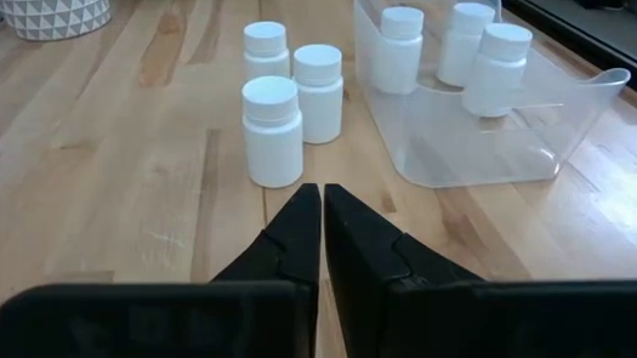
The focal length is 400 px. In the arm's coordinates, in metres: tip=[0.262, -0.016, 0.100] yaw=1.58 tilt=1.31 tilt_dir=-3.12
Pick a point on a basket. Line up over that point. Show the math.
Basket: at (536, 152)
Where the gripper would land: below the picture
Error right in the picture: about 0.145 m
Error up in the picture: about 0.127 m
Picture right, in the arm's axes = (cos(yaw), sin(yaw)) = (cos(1.58), sin(1.58)) = (-0.009, 1.000)
Picture up, in the arm's axes = (-sin(yaw), cos(yaw)) = (-1.000, -0.009)
Move = error right * picture right + error up * picture up = 0.145 * (-0.009, 1.000) + 0.127 * (-1.000, -0.009) = (-0.128, 0.144) m
New position = tip + move = (0.262, -0.016) + (-0.128, 0.144) = (0.134, 0.128) m
Length of the move = sqrt((-0.128)^2 + 0.144^2) = 0.193 m
Lined up before moving (within 0.02 m)? 0.193 >= 0.02, so no
